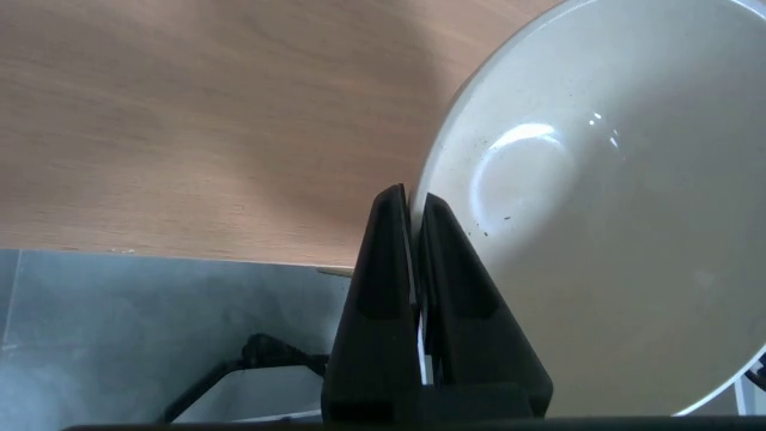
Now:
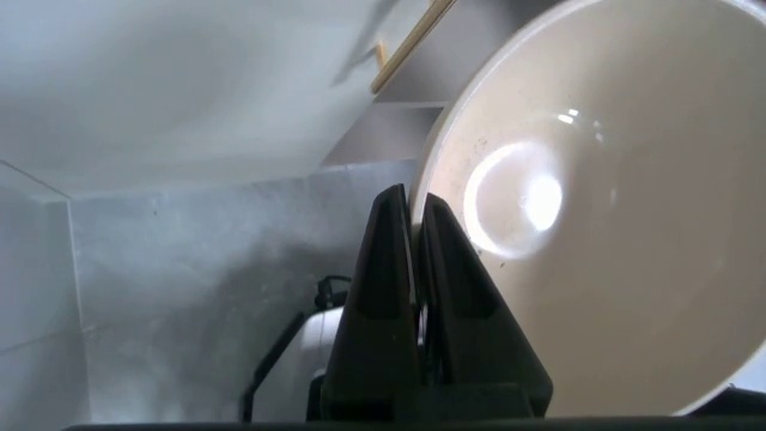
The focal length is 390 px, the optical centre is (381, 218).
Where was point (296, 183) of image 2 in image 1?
hidden
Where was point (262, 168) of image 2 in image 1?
hidden
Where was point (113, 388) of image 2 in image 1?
[16, 410]
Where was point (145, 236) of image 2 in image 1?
[94, 266]
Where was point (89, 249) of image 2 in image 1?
[33, 268]
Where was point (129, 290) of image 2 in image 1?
[64, 315]
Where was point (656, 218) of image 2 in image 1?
out of view
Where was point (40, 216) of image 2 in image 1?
out of view
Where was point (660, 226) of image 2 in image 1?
out of view
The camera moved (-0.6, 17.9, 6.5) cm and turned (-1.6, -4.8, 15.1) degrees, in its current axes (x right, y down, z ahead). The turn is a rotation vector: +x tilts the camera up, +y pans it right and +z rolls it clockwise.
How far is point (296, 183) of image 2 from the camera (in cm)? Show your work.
Match in image 1: hidden, so can't triangulate
Depth by eye ~ 90.2 cm
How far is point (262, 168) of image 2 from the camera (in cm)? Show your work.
Match in image 1: hidden, so can't triangulate
Depth by eye ~ 68.4 cm
